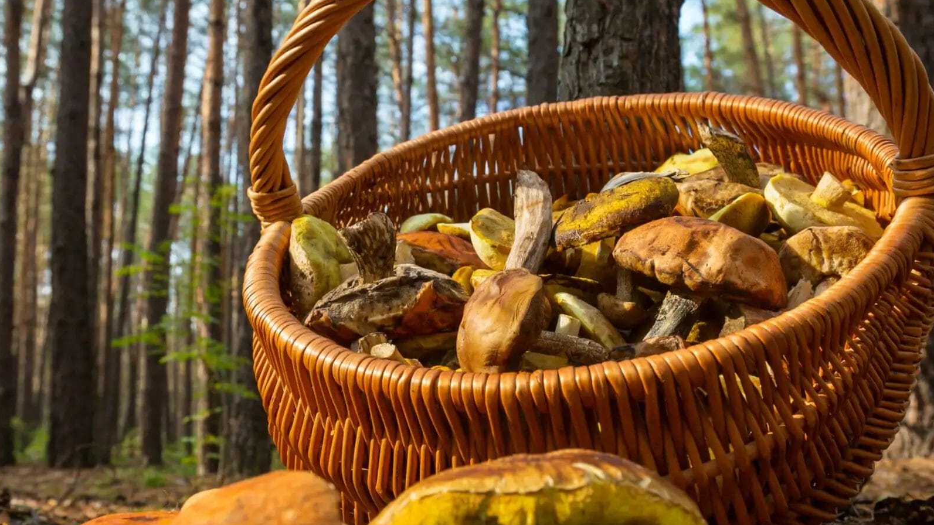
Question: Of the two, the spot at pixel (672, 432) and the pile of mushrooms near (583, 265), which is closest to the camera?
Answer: The spot at pixel (672, 432).

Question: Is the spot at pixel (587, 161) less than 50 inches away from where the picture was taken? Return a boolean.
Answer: True

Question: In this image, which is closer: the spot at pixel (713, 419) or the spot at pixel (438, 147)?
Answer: The spot at pixel (713, 419).

